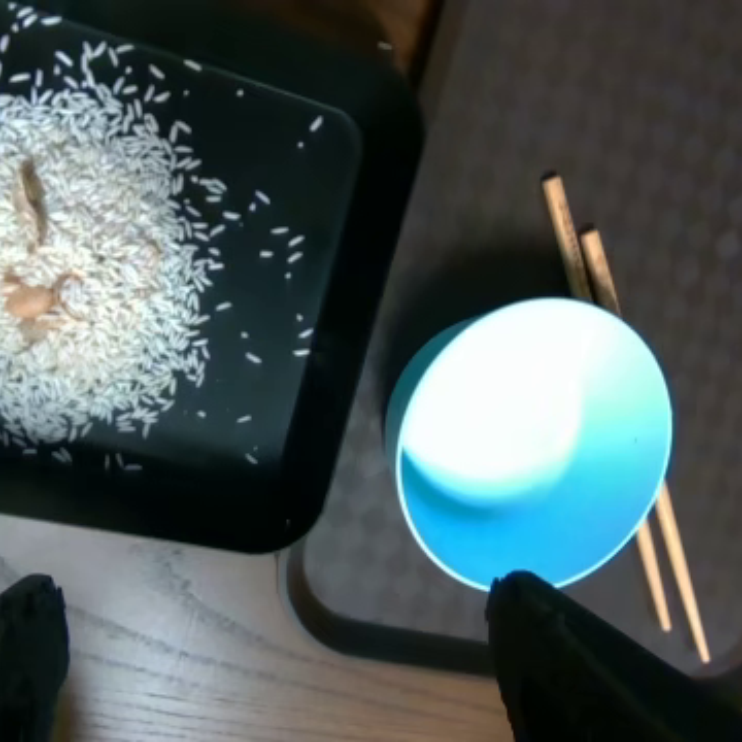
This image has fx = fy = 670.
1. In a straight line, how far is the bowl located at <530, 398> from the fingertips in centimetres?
24.2
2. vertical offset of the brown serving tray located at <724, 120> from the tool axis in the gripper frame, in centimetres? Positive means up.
4.2
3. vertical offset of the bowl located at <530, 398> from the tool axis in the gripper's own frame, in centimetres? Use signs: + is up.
-7.3
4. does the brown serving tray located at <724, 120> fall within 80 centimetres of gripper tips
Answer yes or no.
yes
